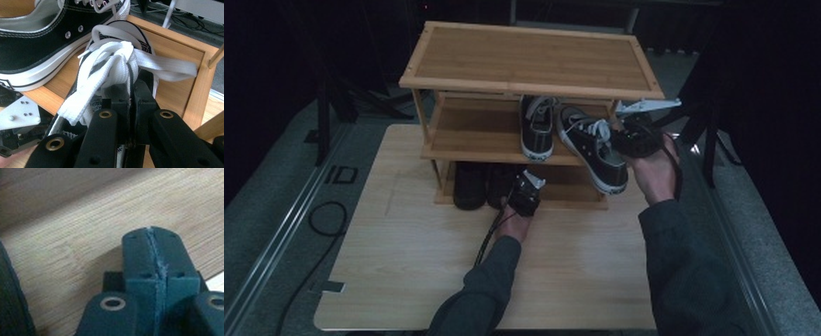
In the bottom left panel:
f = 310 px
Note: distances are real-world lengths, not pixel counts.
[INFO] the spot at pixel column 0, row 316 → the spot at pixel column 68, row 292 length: 32 mm
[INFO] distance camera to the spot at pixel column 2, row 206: 138 mm
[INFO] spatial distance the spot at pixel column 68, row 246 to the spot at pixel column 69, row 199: 24 mm
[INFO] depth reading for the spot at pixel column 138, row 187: 137 mm
